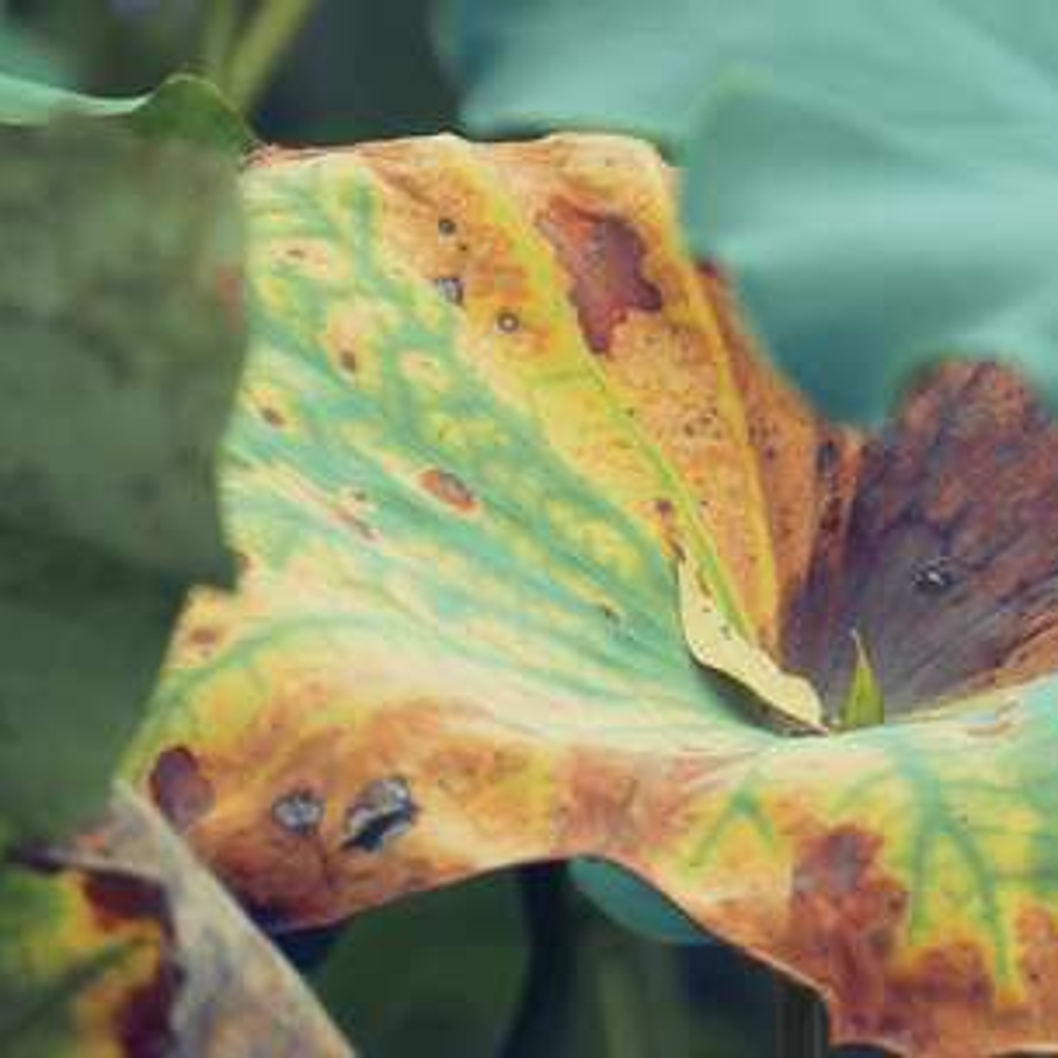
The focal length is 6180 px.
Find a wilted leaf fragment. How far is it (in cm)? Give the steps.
Location: (743, 659)
Edges: (676, 582), (819, 729)
Size in pixels = sqrt((819 - 676)^2 + (729 - 582)^2) = 205 px
Physical size: about 5.0 cm
Distance = focal length * physical size / size in pixels = 6180 * 5.0 / 205 = 150.7 cm
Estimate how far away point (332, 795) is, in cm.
141.1
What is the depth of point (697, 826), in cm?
140.3
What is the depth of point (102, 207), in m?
1.208
